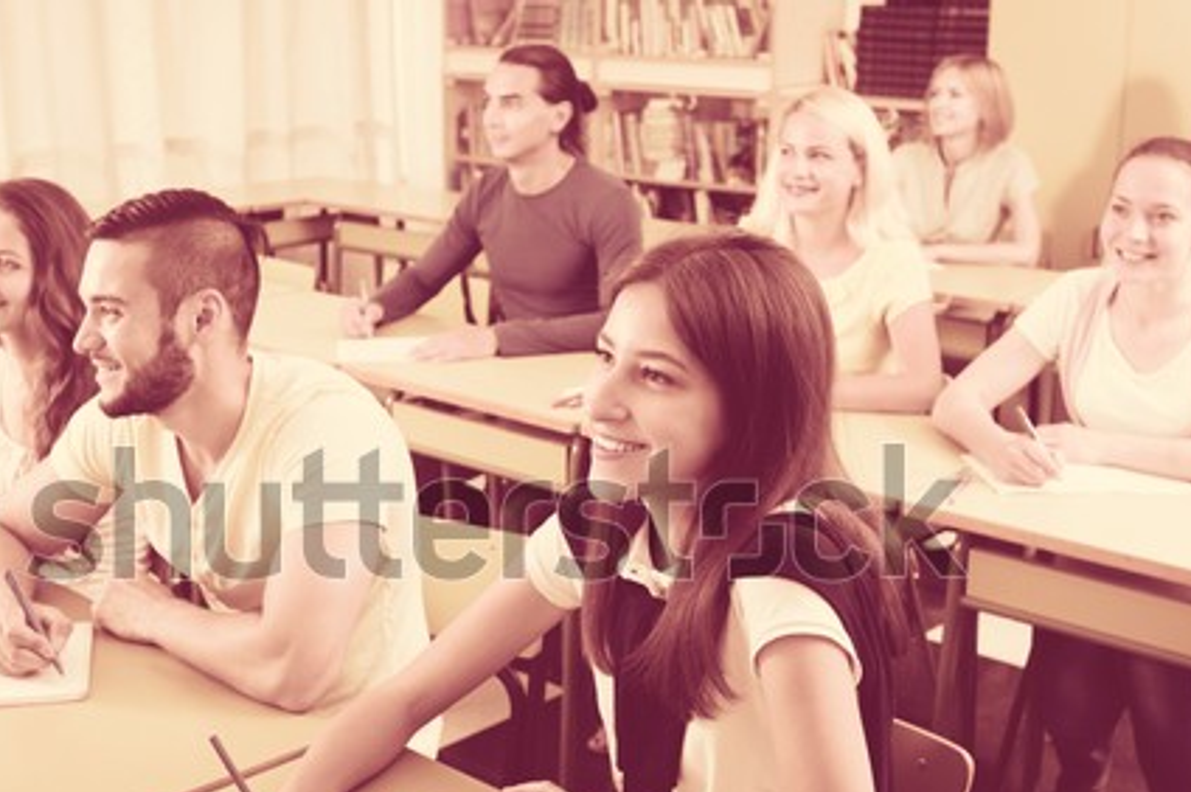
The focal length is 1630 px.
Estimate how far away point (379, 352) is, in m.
3.834
